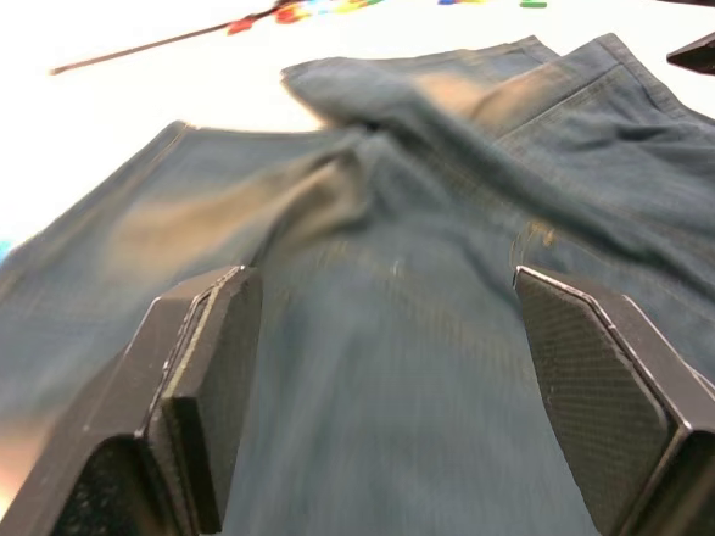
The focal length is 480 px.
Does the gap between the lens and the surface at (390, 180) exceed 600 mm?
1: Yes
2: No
2
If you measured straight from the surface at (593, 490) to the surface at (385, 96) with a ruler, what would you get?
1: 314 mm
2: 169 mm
1
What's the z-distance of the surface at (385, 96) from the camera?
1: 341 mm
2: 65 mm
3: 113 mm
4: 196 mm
1
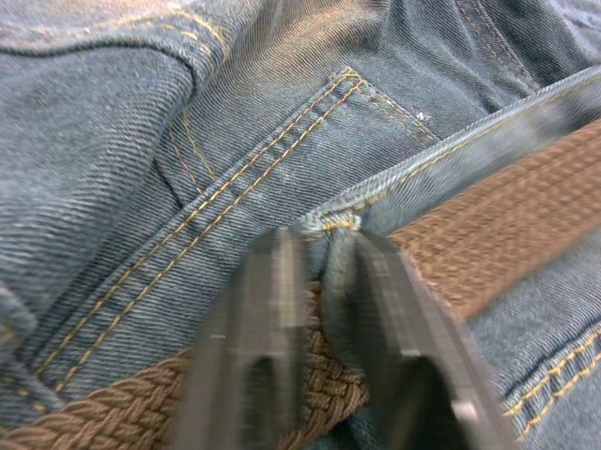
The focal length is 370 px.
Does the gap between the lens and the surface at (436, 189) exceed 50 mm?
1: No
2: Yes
2
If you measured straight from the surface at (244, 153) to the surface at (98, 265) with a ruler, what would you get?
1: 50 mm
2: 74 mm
1
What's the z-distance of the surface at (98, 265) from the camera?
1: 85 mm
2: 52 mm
1
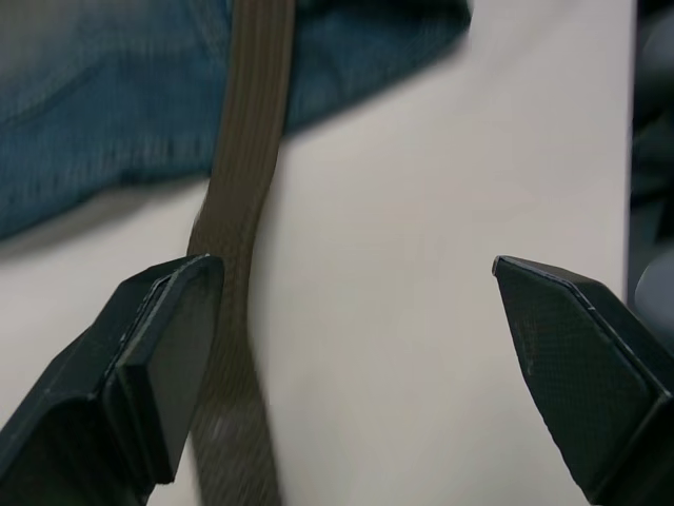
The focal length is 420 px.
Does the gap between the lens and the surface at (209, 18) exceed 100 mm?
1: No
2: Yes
2
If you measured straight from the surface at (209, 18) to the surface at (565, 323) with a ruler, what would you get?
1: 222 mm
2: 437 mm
1
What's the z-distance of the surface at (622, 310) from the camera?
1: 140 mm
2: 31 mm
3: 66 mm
3
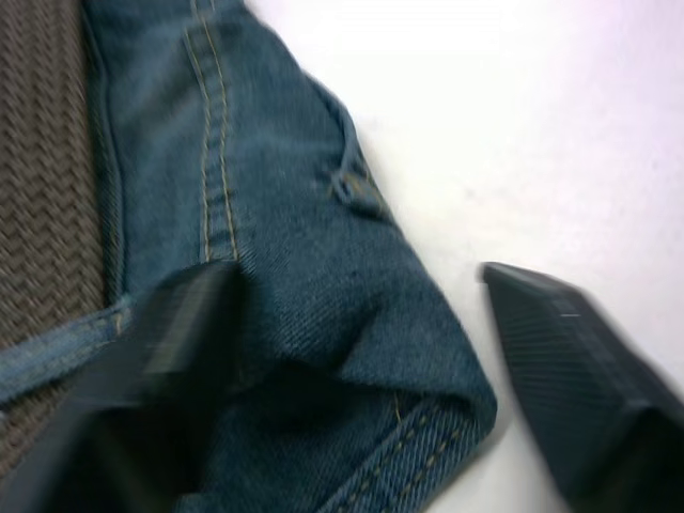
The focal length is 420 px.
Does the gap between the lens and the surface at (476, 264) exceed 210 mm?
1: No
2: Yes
1
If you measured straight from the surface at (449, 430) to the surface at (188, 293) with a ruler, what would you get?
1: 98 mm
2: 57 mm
2
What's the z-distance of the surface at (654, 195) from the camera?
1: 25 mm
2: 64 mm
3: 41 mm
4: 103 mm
4
